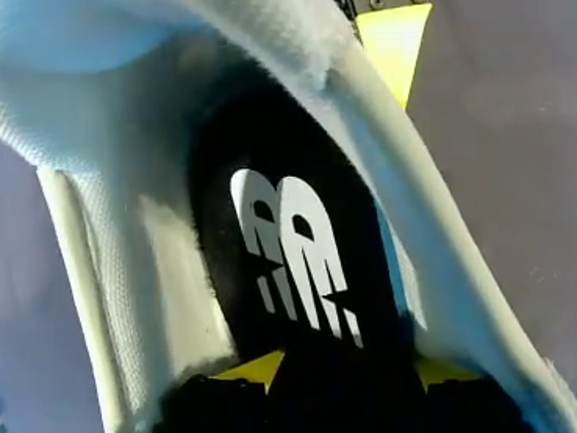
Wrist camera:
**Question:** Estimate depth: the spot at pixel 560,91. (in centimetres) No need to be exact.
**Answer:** 10 centimetres

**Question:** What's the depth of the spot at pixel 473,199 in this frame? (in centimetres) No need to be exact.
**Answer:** 12 centimetres

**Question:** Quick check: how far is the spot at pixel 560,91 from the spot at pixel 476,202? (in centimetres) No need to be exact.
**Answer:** 7 centimetres

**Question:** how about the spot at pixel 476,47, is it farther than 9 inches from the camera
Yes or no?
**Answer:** No

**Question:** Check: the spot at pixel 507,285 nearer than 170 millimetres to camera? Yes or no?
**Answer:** Yes

